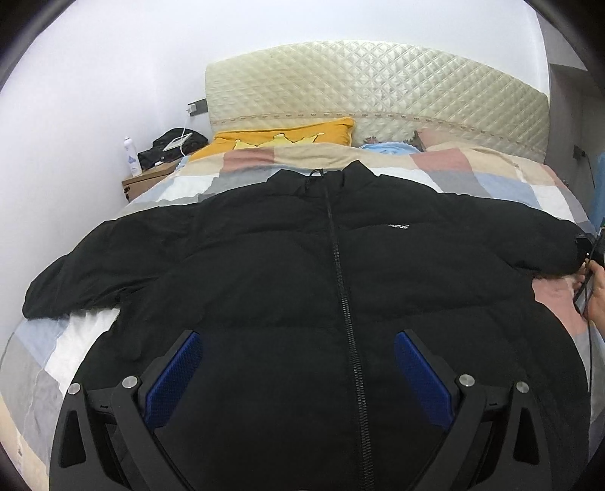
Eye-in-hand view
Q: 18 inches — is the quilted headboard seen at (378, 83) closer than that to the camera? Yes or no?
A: no
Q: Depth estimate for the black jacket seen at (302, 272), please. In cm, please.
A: I'd say 25.4 centimetres.
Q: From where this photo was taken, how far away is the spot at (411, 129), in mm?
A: About 767 millimetres.
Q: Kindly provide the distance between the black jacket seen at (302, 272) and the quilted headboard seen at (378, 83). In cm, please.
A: Around 91.7 centimetres.
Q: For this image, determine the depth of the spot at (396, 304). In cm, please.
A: That's 20.5 centimetres.
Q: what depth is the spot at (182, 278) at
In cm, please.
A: 26.3 centimetres or so.
